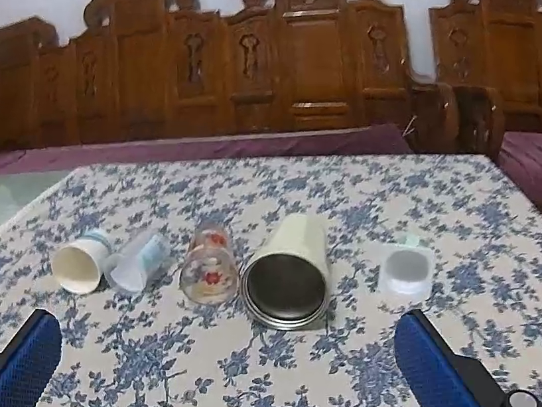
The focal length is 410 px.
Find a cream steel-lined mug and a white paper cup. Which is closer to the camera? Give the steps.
Cream steel-lined mug: at (286, 278), depth ≈ 43.1 cm
White paper cup: at (79, 263), depth ≈ 49.9 cm
Depths: 43.1 < 49.9
Closer to the camera: cream steel-lined mug
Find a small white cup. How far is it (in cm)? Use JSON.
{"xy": [407, 269], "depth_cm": 42.0}
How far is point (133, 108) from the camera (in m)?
1.643
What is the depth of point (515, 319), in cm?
35.1
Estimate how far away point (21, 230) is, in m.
0.708
